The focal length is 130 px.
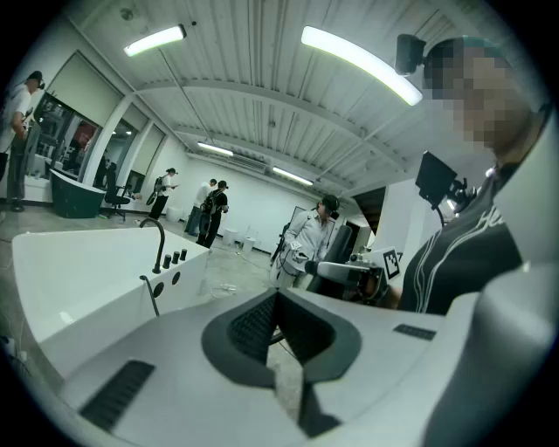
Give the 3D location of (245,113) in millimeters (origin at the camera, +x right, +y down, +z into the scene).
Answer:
(-582, -1972, 1933)

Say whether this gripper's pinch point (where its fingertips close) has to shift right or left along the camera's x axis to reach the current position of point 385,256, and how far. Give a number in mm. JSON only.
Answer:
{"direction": "right", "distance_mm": 182}

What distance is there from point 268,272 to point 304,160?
2.69 meters

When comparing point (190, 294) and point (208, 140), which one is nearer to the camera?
point (190, 294)

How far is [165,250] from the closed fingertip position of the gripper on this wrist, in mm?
1209

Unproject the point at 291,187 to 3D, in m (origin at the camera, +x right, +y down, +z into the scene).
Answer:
(0.414, -1.147, 4.086)

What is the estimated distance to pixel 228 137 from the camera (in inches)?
110.01

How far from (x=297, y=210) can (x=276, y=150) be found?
1533 millimetres

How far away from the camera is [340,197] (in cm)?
388.7

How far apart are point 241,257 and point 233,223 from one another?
5.001 feet

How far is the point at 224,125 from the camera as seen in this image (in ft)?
7.89

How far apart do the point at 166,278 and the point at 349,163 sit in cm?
315.6

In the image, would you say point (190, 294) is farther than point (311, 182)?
No

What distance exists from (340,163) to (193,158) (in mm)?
4708

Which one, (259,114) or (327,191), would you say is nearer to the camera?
(259,114)

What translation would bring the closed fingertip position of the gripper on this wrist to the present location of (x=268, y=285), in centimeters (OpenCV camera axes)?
(-17.1, 99.4, 198.9)

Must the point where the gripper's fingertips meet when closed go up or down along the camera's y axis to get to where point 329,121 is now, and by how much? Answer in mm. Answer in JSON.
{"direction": "up", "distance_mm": 1395}

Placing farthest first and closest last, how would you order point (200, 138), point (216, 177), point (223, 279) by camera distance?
point (216, 177) → point (200, 138) → point (223, 279)

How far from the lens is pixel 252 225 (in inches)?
164.79

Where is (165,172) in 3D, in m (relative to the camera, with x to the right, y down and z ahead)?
(-3.459, -1.565, 3.164)

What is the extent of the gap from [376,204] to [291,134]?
2.47 metres

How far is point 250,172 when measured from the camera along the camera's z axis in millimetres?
3937

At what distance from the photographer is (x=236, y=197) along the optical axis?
4.12m

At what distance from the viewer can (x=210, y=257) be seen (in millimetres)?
2362

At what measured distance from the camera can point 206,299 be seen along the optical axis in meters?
1.21

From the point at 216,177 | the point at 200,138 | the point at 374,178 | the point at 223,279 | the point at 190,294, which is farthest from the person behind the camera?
the point at 216,177

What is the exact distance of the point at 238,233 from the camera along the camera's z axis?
4.15 meters
